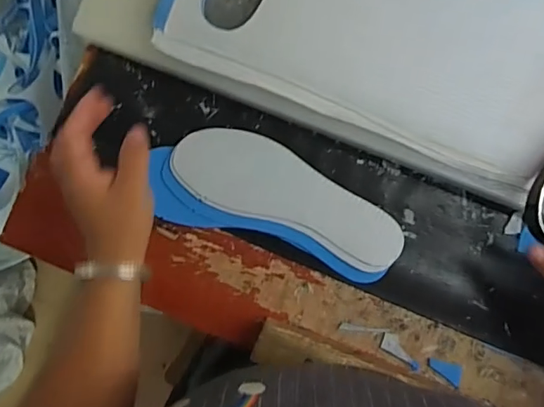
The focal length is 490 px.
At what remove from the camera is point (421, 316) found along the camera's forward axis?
496 mm

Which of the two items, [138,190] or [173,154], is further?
[173,154]

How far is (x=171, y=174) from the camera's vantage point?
0.52 meters

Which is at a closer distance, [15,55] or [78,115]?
[78,115]

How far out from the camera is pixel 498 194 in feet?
1.61

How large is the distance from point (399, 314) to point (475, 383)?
0.10 m

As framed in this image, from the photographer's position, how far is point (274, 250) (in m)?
0.51

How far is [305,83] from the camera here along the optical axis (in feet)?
1.64

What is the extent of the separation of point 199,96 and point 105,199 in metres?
0.21

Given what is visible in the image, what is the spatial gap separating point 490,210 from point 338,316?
0.640 feet

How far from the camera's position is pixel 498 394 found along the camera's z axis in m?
0.48

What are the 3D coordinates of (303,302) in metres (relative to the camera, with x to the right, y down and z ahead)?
(0.033, 0.103, 0.506)

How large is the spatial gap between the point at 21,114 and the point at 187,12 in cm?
36.5

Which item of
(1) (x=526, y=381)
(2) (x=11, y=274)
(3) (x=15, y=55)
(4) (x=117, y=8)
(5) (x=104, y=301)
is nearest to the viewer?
(5) (x=104, y=301)

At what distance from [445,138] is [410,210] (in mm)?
82

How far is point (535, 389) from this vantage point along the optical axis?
475mm

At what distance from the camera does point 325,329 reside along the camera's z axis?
0.50m

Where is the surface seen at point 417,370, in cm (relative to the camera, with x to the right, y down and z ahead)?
(14.5, 16.7, 48.9)

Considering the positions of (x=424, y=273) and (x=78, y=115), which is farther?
(x=424, y=273)

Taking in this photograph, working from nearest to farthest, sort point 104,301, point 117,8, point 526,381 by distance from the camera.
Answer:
point 104,301, point 526,381, point 117,8

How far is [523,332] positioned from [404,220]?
163mm

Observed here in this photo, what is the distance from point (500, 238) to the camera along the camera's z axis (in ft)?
1.68

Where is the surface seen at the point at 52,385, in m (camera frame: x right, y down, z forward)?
(-0.166, 0.138, 0.370)
